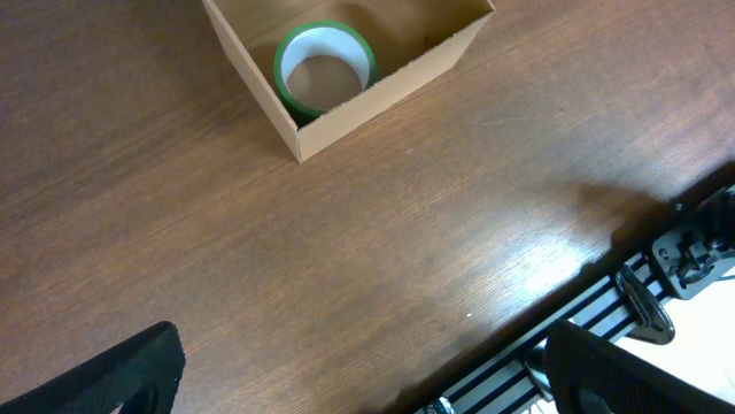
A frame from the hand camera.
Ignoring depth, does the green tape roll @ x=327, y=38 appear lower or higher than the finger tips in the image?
higher

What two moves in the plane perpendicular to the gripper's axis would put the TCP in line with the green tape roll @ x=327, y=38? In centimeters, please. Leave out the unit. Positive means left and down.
(3.8, -6.1)

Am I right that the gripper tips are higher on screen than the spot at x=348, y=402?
yes

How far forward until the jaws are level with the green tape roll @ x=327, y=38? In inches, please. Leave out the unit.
12.3

